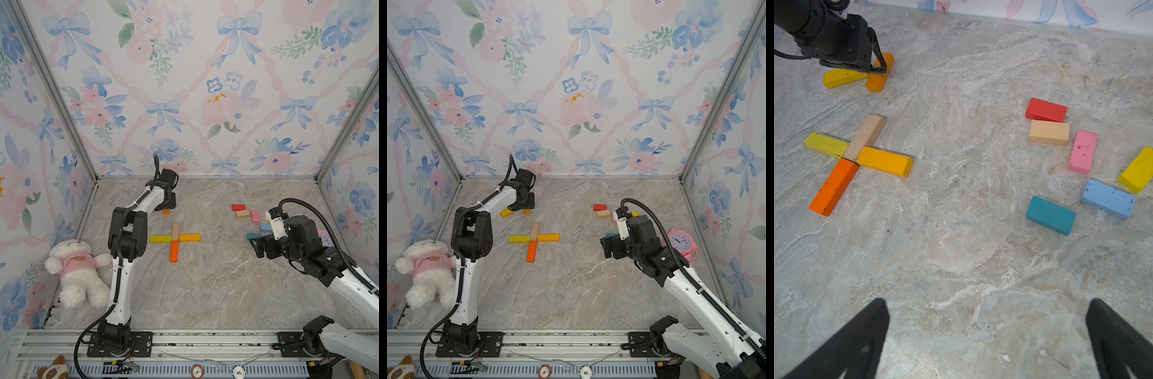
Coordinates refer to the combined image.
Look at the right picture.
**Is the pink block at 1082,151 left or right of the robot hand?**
Right.

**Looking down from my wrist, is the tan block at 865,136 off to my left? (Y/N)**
Y.

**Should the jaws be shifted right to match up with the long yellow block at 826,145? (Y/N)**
N.

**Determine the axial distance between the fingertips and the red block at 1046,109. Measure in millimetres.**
The red block at 1046,109 is 302 mm ahead.

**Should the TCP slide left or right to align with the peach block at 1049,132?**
Right, judging by the image.

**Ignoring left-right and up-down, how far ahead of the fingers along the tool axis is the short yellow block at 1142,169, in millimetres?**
About 211 mm, forward only.

